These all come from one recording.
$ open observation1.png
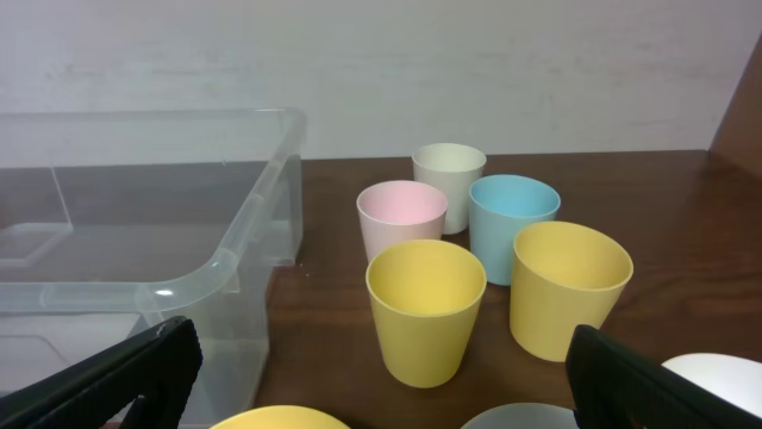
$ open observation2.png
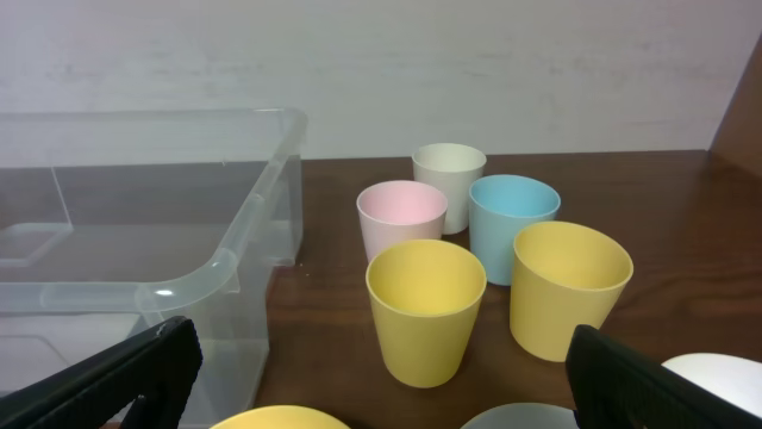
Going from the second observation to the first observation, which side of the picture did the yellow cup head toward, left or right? left
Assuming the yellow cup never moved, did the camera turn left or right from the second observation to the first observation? right
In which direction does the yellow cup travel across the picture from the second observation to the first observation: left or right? left
